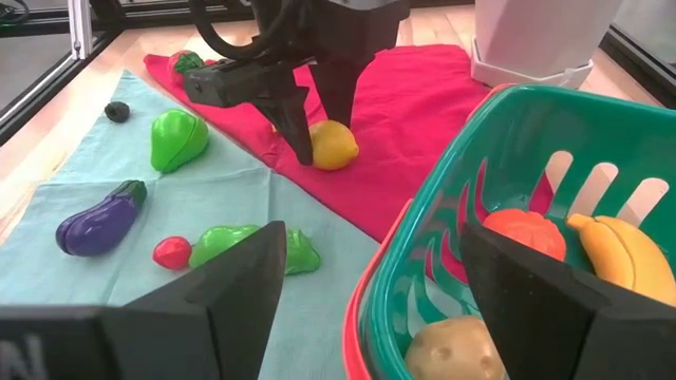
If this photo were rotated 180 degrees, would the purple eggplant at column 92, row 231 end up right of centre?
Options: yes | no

yes

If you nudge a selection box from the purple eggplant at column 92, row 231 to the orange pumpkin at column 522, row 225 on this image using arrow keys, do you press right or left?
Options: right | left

right

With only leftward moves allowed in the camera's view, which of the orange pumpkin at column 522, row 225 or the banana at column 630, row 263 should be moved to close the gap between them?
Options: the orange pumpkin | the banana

the banana

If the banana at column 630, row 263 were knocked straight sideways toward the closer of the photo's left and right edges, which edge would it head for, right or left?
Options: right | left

right

